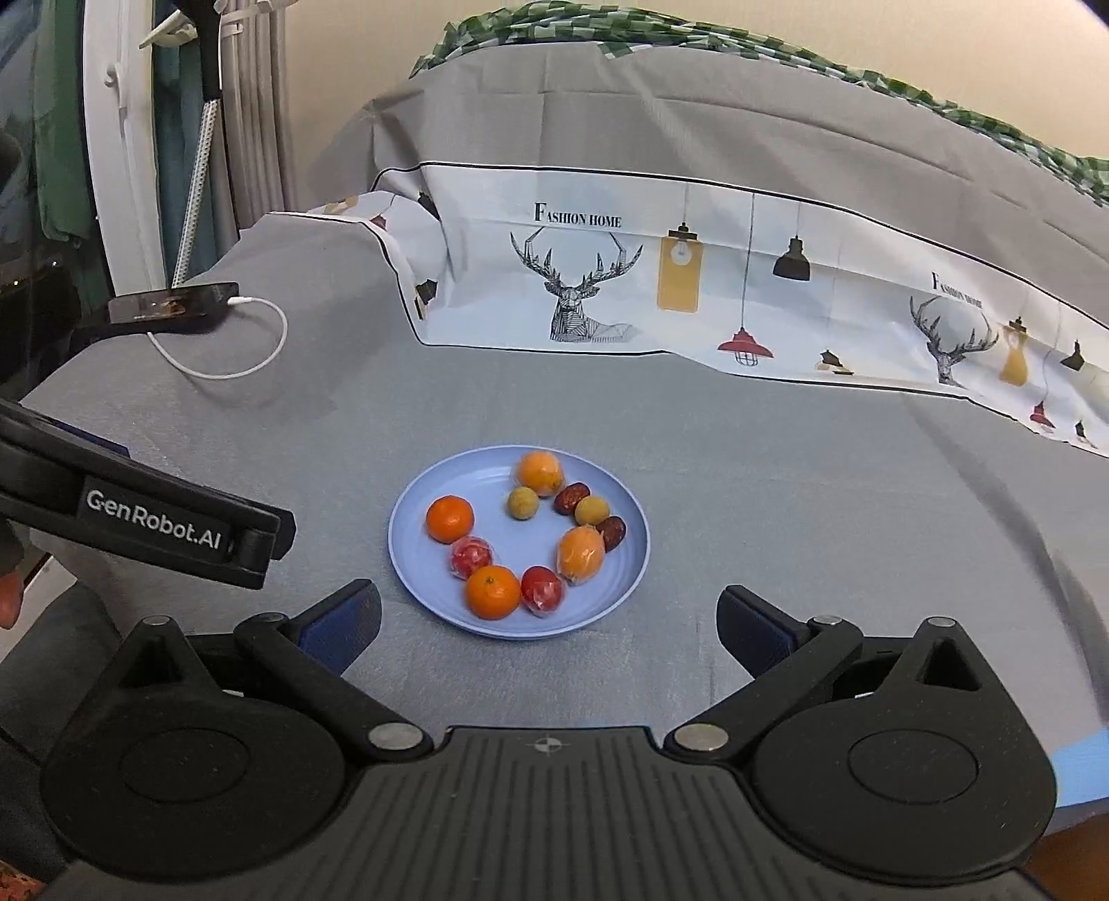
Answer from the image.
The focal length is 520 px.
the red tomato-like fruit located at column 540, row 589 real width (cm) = 3
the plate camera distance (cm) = 45
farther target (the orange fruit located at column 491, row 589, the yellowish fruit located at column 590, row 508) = yellowish fruit
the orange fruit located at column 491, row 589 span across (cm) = 4
